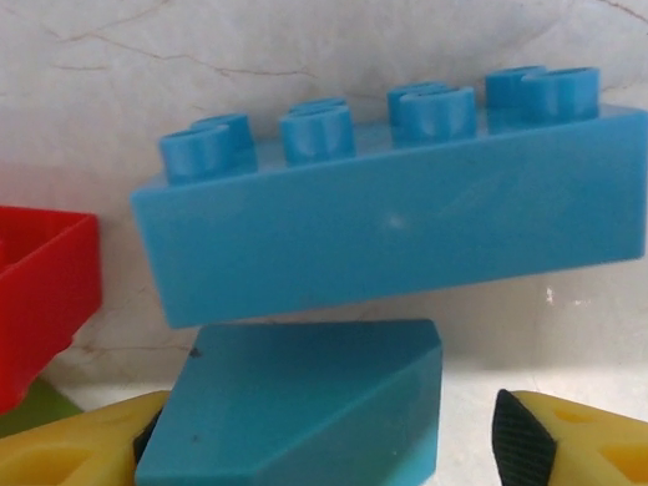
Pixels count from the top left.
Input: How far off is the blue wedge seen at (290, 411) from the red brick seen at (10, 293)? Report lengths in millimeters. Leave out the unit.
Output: 43
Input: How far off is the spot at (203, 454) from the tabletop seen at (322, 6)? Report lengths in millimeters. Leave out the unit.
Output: 70
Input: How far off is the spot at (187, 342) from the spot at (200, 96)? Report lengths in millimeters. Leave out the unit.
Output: 50
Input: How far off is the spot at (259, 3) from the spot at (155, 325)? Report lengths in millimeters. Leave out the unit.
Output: 65
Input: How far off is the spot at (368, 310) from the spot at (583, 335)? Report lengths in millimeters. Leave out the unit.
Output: 46
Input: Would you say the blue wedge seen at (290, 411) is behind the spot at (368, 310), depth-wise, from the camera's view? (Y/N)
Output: N.
